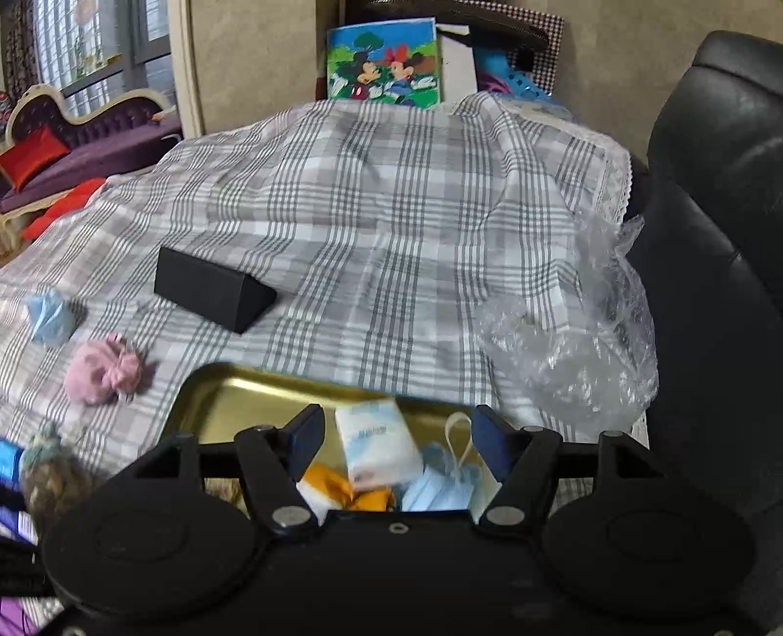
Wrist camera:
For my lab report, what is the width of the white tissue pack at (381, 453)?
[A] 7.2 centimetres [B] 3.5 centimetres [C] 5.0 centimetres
C
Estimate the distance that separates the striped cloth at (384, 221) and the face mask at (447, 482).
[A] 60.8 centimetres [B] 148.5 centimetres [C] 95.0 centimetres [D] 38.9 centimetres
D
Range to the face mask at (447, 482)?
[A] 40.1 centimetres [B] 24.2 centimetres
B
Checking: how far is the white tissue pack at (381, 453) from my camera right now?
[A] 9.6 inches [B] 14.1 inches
A
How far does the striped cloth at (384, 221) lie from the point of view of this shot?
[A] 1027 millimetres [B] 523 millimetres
B
